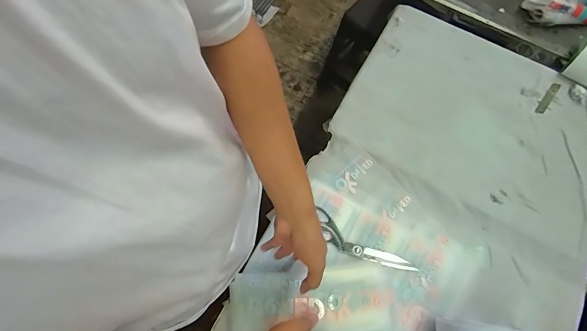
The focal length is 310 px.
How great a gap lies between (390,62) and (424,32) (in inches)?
4.80

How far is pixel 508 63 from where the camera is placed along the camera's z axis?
71.0cm

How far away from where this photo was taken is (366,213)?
0.598 metres

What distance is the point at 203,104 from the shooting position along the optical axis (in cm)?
30.1

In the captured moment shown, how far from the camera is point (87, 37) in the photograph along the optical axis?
0.167m

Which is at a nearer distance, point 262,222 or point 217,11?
point 217,11

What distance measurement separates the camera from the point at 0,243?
0.528 feet

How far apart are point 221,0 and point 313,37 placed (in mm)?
1521

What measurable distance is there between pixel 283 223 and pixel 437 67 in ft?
1.808

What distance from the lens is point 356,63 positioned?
1751 millimetres

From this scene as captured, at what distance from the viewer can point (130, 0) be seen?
0.181 m

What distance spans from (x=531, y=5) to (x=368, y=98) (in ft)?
1.578

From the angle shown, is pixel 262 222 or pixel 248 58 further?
pixel 262 222

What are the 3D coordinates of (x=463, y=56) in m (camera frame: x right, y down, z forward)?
(0.394, -0.253, 0.721)

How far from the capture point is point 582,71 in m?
0.702

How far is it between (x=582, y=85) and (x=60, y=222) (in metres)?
0.942

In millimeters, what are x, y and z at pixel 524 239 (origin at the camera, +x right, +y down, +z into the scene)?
(439, 141, 591)

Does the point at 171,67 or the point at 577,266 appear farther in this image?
the point at 577,266

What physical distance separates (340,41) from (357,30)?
0.450ft

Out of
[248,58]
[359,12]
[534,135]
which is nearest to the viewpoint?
[248,58]

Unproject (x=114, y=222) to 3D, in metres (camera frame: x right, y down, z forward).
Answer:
(-0.127, 0.040, 0.220)

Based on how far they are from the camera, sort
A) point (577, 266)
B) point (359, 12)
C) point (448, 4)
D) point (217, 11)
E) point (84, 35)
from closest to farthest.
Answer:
1. point (84, 35)
2. point (217, 11)
3. point (577, 266)
4. point (448, 4)
5. point (359, 12)

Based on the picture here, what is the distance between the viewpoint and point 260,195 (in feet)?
1.950
